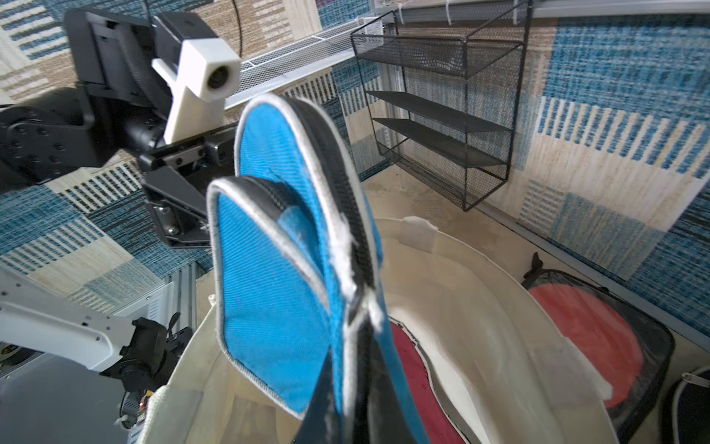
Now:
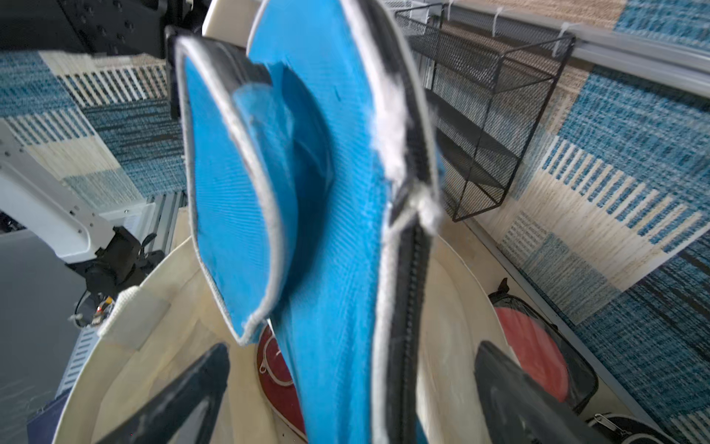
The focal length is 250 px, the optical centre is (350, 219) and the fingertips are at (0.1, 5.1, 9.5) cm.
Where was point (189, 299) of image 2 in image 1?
[220, 379]
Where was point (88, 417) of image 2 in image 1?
out of view
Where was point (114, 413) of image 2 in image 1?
out of view
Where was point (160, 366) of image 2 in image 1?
out of view
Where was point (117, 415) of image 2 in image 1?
out of view
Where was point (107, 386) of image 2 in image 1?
out of view
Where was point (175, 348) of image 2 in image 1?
[219, 434]
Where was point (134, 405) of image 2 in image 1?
out of view
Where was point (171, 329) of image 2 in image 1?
[210, 417]
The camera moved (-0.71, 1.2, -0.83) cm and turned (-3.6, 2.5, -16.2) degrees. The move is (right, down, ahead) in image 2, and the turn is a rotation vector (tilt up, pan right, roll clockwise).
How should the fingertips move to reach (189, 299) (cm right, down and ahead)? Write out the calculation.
In image 1: (220, 379)
Lens distortion: small, but non-square pixels can throw off triangulation
Estimated depth ≈ 24.5 cm
Right of the camera ≈ -15.9 cm
Down from the camera ≈ 7.3 cm
Offset = (right, down, depth) − fingertips = (-15.9, 7.3, 24.5) − (0.1, 5.1, 9.5) = (-16.0, 2.2, 15.0) cm
Between the fingers? no
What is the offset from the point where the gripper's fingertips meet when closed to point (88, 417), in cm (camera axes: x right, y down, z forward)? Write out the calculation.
In image 1: out of view, so can't triangulate
Estimated depth ≈ 17.1 cm
Right of the camera ≈ -18.1 cm
Down from the camera ≈ 12.7 cm
Offset = (right, down, depth) − fingertips = (-18.1, 12.7, 17.1) − (0.1, 5.1, 9.5) = (-18.2, 7.6, 7.6) cm
Between the fingers? no
